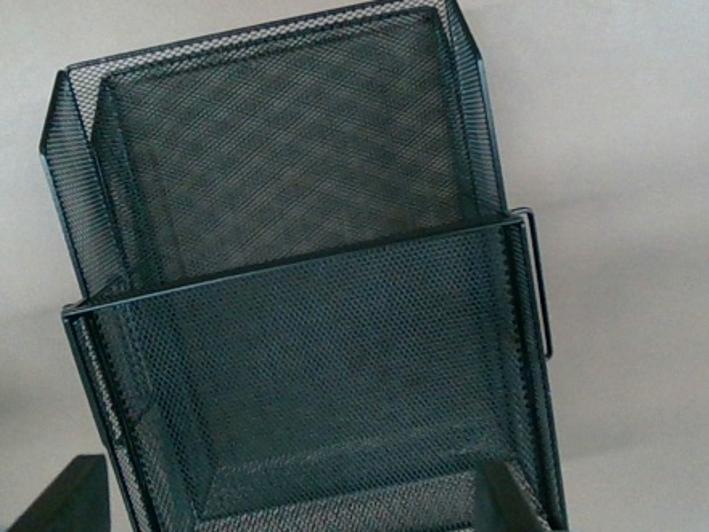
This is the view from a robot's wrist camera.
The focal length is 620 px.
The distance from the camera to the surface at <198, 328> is 18.8 inches.
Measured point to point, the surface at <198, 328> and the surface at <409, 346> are 6.4 inches apart.
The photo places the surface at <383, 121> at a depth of 17.9 inches.
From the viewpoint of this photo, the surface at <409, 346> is 19.2 inches away.
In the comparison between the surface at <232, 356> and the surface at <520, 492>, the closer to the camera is the surface at <520, 492>.
